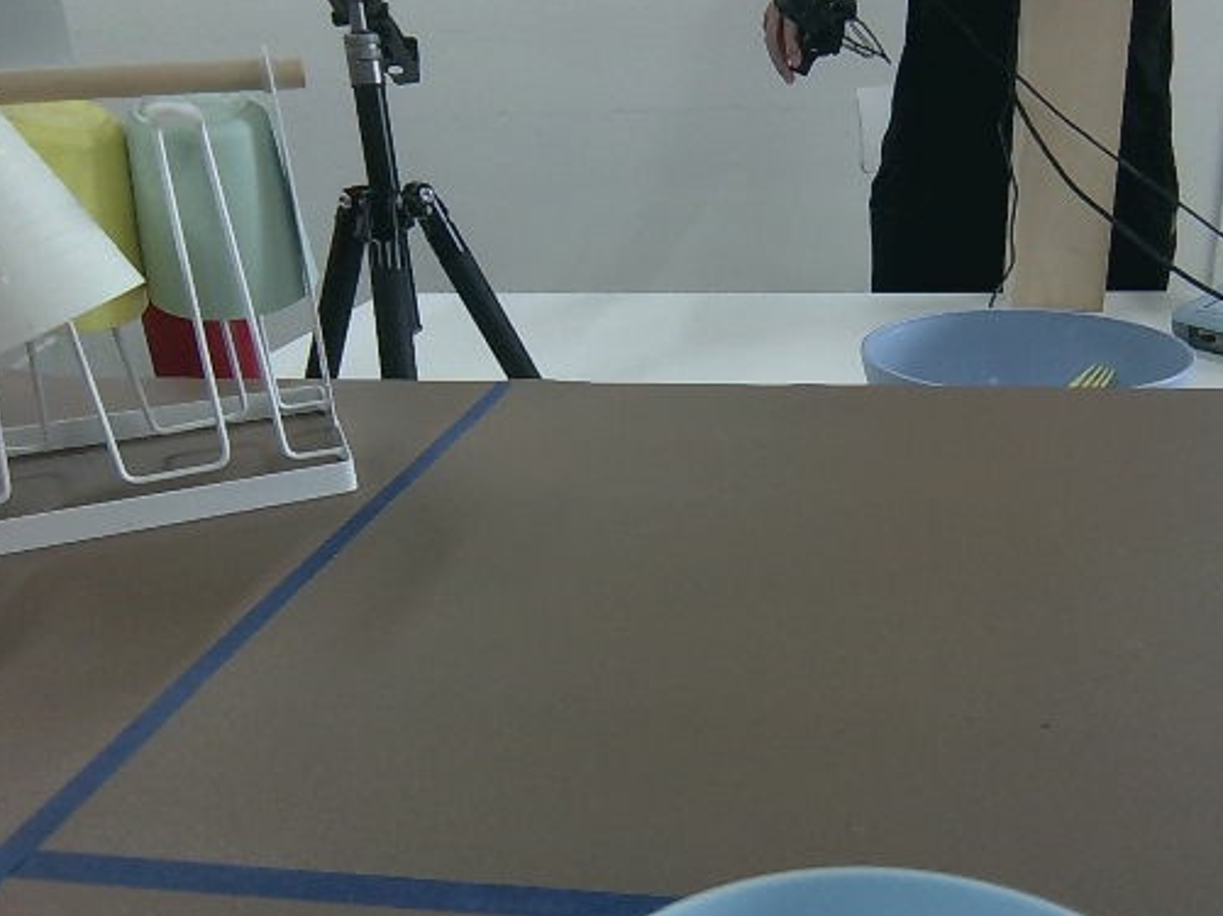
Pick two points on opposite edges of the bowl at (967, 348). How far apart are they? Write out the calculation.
Actual size ≈ 19.5 cm
Edge pixels: (862, 346), (1190, 346)
Apparent size = 1190 − 862 = 328 px
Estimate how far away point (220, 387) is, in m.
0.63
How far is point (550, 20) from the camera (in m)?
2.29
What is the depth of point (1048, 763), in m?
0.30
